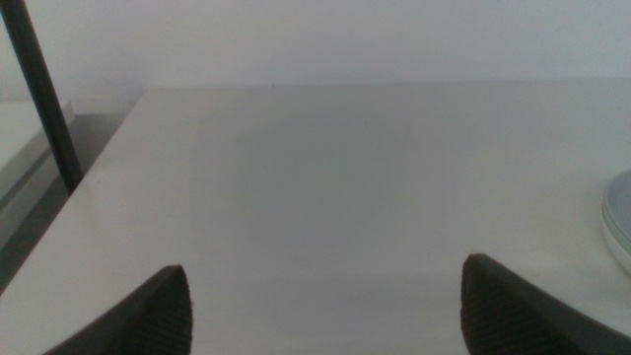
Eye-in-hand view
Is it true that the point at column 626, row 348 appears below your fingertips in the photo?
Yes.
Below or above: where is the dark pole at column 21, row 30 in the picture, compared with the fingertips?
Above.
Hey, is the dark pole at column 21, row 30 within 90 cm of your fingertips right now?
Yes.
